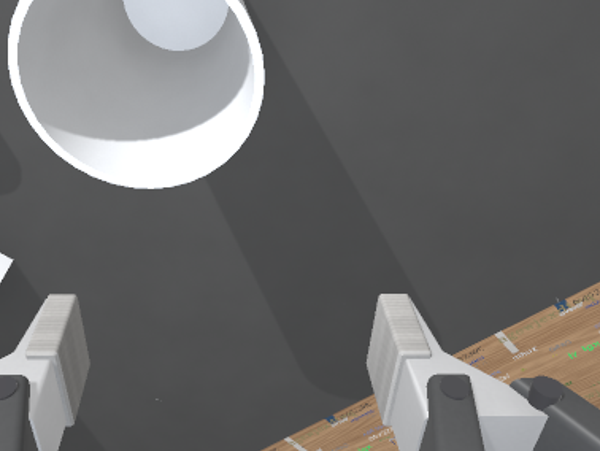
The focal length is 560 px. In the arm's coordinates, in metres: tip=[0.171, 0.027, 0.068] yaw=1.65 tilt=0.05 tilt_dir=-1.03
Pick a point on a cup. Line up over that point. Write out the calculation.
Cup: pixel (138, 59)
Where the gripper would land: (238, 149)
Gap right in the picture ≈ -0.048 m
Gap up in the picture ≈ 0.002 m
Picture right, in the arm's axes = (cos(yaw), sin(yaw)) = (cos(1.65), sin(1.65)) = (-0.079, 0.997)
Picture up, in the arm's axes = (-sin(yaw), cos(yaw)) = (-0.997, -0.079)
Move = gap right × picture right + gap up × picture up = -0.048 × (-0.079, 0.997) + 0.002 × (-0.997, -0.079) = (0.002, -0.048) m
Target = tip + move = (0.171, 0.027) + (0.002, -0.048) = (0.173, -0.021) m
Distance to move = √(0.002² + (-0.048)²) = 0.048 m
Lined up already (within 0.02 m)? 0.048 ≥ 0.02, so no
